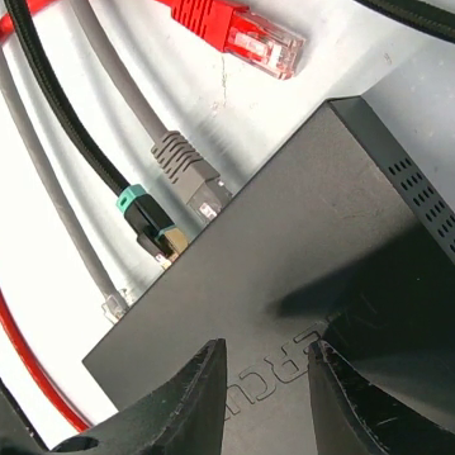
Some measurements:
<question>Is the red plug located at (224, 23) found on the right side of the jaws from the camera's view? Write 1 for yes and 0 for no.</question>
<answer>0</answer>
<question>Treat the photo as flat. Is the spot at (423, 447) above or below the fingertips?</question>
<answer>below</answer>
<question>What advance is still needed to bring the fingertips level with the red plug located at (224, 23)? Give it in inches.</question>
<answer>2.9 inches</answer>
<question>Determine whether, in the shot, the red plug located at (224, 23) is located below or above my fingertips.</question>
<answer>above</answer>
